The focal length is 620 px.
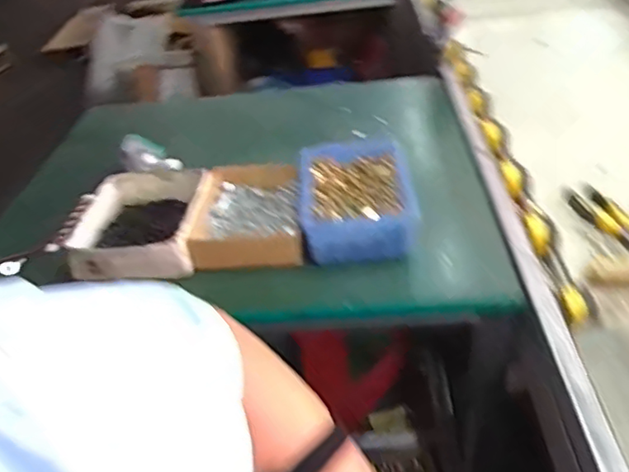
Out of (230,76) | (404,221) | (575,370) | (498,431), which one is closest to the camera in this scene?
(575,370)

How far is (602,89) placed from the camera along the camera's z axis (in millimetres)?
1437

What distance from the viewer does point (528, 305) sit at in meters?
0.62

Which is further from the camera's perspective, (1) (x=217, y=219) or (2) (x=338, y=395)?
(2) (x=338, y=395)

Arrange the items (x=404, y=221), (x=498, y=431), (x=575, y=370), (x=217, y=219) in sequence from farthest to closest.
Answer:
(x=498, y=431)
(x=217, y=219)
(x=404, y=221)
(x=575, y=370)

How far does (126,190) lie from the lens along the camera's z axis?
2.784 feet

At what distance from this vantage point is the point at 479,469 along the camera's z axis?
107.1 cm

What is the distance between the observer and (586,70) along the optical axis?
1507 millimetres

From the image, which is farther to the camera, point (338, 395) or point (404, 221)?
point (338, 395)

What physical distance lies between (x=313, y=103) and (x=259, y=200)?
376mm

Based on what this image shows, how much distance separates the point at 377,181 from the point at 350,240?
15.8cm

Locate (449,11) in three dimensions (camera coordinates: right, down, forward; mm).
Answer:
(242, -403, 1105)

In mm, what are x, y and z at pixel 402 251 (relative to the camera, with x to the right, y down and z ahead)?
(104, 18, 727)

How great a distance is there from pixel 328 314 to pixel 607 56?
47.51 inches

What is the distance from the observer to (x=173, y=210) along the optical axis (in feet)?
2.78

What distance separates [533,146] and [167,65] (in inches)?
55.61

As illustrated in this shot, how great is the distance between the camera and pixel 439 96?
1146mm

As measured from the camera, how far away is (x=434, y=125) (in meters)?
1.18

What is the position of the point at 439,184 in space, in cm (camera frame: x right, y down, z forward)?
(25.5, -10.5, 125.7)

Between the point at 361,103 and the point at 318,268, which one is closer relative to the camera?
the point at 318,268

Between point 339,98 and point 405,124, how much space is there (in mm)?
138

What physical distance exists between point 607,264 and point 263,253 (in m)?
0.42

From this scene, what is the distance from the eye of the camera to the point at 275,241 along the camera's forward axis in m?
0.72
